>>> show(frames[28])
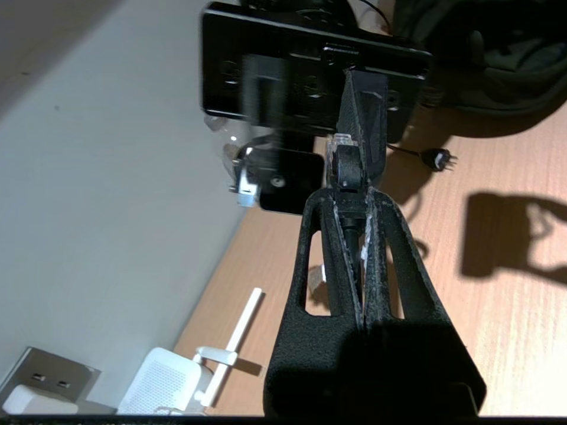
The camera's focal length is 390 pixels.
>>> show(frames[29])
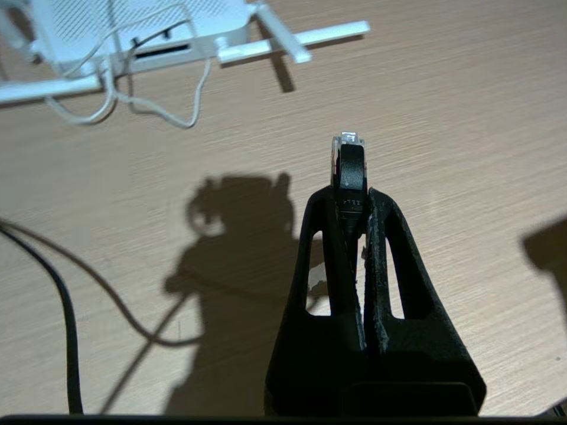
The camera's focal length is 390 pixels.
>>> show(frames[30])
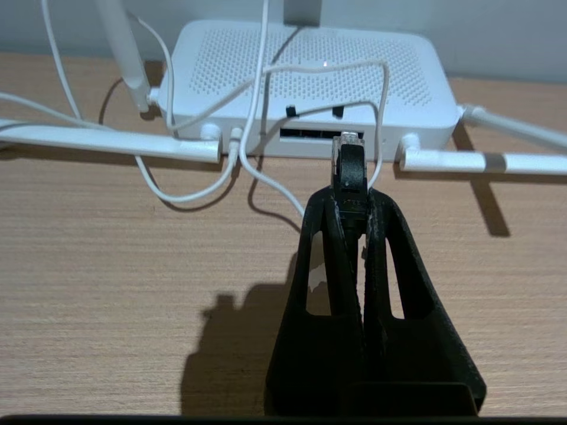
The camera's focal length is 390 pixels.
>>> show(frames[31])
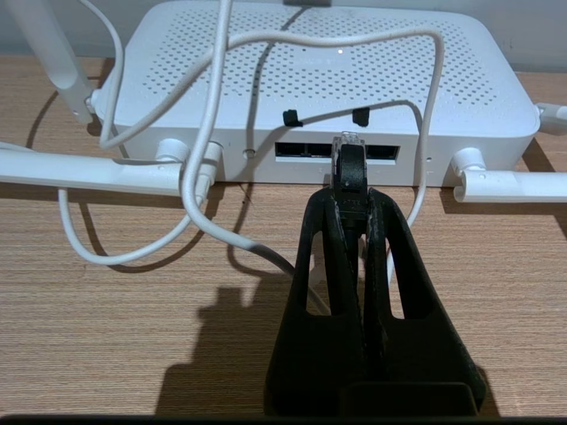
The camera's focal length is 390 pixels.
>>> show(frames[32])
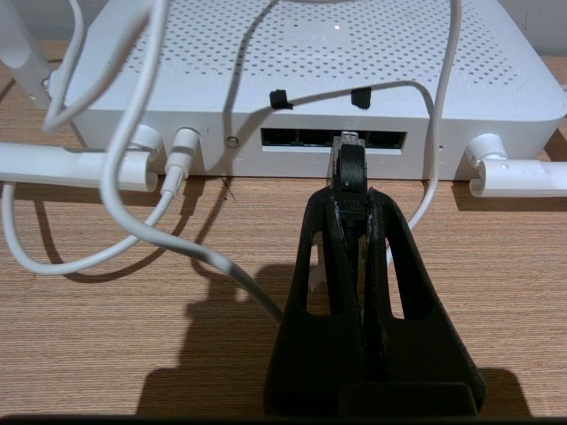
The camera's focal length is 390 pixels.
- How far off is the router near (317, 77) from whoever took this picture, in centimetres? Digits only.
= 16.2
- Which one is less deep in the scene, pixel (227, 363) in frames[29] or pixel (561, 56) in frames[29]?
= pixel (227, 363) in frames[29]
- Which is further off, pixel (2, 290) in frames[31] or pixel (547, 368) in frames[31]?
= pixel (2, 290) in frames[31]
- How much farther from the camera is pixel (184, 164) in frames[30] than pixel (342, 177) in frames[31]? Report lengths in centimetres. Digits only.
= 15.6
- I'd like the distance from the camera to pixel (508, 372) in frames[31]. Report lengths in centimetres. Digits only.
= 13.4
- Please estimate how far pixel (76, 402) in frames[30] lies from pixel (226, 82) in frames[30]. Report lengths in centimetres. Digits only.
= 21.2
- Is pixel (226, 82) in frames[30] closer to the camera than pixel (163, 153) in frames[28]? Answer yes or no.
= Yes.
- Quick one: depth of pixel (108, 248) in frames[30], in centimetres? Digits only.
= 24.0
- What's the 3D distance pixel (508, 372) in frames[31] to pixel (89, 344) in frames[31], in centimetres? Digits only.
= 15.7
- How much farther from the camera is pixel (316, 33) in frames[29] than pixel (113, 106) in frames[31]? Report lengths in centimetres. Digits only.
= 24.8
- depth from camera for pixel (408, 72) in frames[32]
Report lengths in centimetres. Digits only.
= 16.2
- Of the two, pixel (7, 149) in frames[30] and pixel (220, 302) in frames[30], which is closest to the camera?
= pixel (220, 302) in frames[30]
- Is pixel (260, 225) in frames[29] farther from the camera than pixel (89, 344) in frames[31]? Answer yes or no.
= Yes.
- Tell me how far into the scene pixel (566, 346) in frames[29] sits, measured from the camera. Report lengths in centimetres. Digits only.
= 34.0
